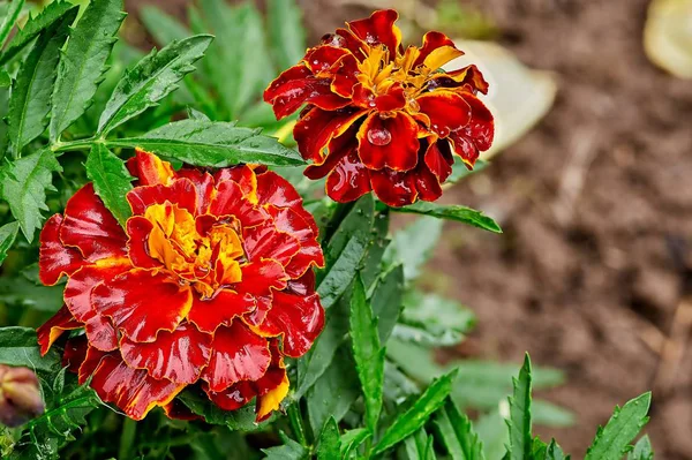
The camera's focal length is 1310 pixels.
<question>Could you tell me the width of the red and yellow marigold flower at (x=186, y=287)? Round it. Reply in plain English.</question>
<answer>From the image, the width of the red and yellow marigold flower at (x=186, y=287) is estimated at 0.05 meters.</answer>
<question>How far away does the red and yellow marigold flower at (x=186, y=287) sit from the point where this was shot? Round it. Reply in plain English.</question>
<answer>The depth of the red and yellow marigold flower at (x=186, y=287) is 0.22 meters.</answer>
<question>What length does the flower center at (x=195, y=248) have? Round it. Reply in plain English.</question>
<answer>Taking its longest dimension, the flower center at (x=195, y=248) measures about 0.02 meters.</answer>
<question>Check the length of the green leaf at (x=212, y=145). Round it. Reply in plain English.</question>
<answer>The physical length of the green leaf at (x=212, y=145) comes to roughly 0.04 meters.</answer>
